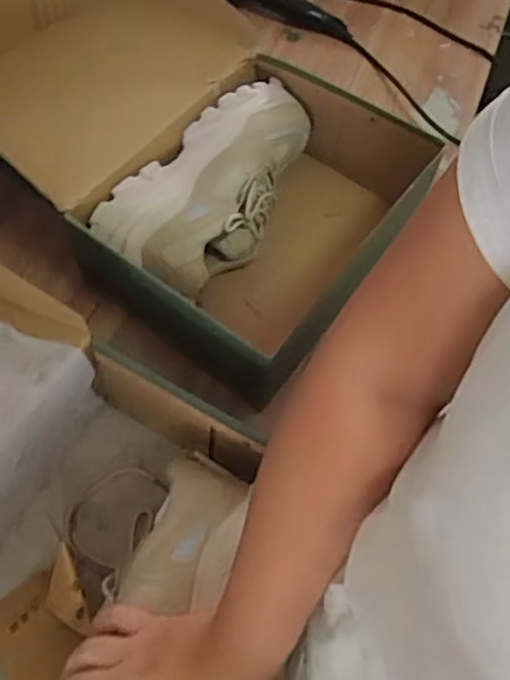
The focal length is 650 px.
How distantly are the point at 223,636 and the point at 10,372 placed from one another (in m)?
0.267

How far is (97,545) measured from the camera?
612 millimetres

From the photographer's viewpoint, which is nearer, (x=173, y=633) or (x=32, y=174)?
(x=173, y=633)

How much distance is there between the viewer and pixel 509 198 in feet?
0.797

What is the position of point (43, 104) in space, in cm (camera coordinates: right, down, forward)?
(-26.4, -29.6, 76.2)

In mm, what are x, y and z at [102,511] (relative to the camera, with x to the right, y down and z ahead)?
(-143, 151, 622)

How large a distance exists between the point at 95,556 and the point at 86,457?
3.45 inches

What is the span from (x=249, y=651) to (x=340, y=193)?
52.0cm

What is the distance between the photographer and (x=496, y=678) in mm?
221

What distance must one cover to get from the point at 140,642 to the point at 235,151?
1.514 ft

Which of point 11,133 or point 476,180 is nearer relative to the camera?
point 476,180

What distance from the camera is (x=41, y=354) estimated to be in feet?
1.781

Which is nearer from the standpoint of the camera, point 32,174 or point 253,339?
point 253,339

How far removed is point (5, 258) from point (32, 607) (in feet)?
1.235

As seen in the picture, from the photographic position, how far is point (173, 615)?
0.491 m

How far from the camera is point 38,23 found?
2.388 ft

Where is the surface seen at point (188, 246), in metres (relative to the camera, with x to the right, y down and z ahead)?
(-0.068, -0.098, 0.643)

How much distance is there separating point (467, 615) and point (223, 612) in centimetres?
24.0

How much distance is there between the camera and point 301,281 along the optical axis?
2.420ft

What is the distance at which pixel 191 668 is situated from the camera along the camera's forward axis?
436 mm

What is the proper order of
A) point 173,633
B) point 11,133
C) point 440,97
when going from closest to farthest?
point 173,633
point 11,133
point 440,97

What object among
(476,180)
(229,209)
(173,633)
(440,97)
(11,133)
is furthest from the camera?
(440,97)

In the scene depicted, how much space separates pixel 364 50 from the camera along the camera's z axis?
3.023 ft
